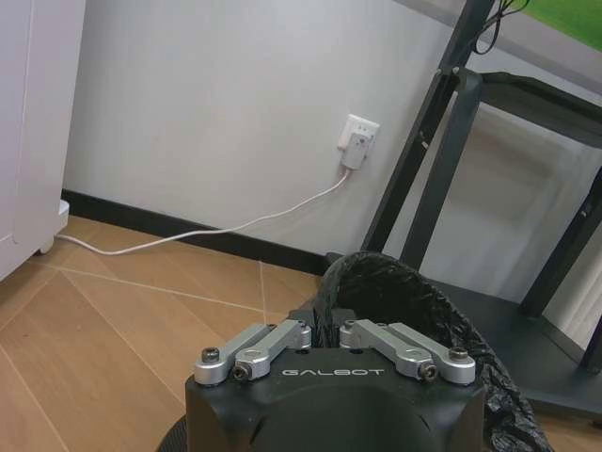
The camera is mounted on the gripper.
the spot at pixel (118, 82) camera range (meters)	0.799
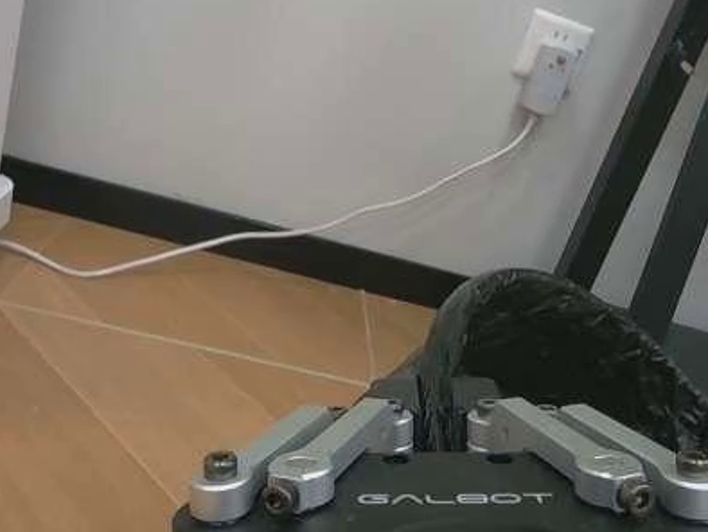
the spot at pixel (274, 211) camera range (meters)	0.964
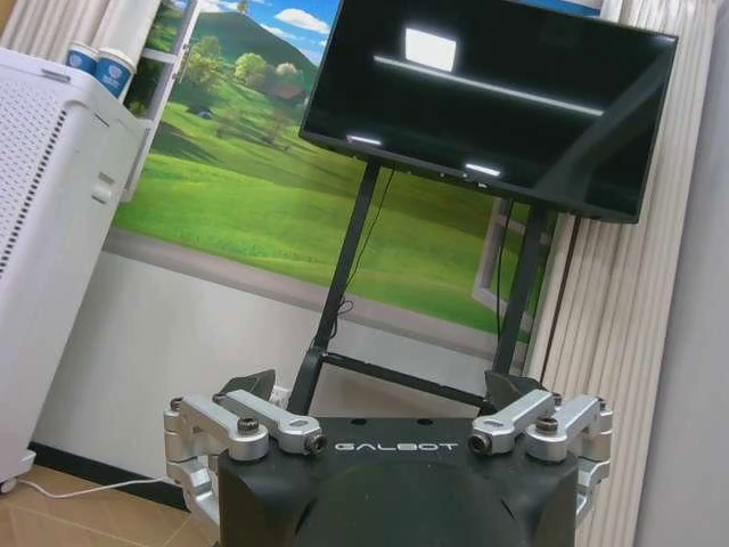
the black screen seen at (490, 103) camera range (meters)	1.240
